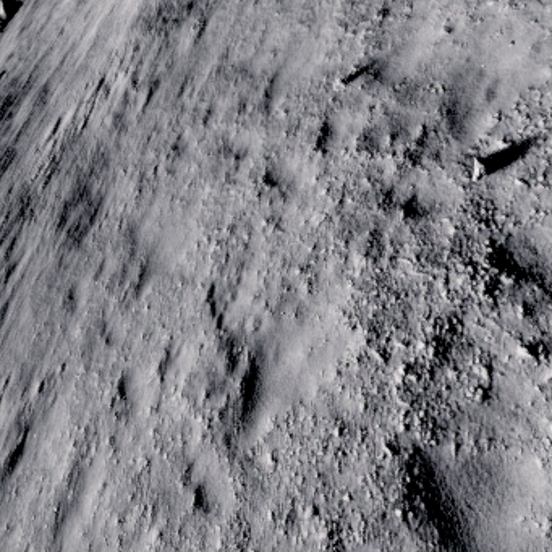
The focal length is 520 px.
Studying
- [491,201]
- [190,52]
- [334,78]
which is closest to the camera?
[491,201]

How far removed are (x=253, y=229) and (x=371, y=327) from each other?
2.90 meters

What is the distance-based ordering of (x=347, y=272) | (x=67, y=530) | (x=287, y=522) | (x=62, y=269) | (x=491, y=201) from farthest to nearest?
(x=62, y=269) → (x=67, y=530) → (x=347, y=272) → (x=491, y=201) → (x=287, y=522)

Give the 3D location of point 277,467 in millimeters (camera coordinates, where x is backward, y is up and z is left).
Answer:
(-5590, -2024, 22)

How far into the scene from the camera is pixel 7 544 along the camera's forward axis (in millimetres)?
8080

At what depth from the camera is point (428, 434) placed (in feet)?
15.8

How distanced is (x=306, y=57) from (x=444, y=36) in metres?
2.81

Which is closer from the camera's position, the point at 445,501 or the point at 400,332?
the point at 445,501

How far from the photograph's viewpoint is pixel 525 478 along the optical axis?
424cm

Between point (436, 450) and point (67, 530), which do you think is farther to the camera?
point (67, 530)

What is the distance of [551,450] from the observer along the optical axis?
4.23m

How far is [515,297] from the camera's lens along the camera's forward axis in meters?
4.96

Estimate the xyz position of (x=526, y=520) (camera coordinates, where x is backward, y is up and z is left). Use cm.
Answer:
(-410, -176, -175)

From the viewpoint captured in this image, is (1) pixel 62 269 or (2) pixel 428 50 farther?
(1) pixel 62 269

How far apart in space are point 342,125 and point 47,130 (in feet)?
58.9

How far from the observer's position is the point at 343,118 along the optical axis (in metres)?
7.83

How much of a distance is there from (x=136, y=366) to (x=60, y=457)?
6.93 feet

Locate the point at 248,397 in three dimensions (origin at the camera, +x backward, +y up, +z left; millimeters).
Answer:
(-6339, -1472, 374)

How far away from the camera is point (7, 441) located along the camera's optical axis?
9801mm

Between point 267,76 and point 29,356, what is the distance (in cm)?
790

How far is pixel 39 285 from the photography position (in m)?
12.8

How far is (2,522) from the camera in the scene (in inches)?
335

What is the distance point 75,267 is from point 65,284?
0.45 meters
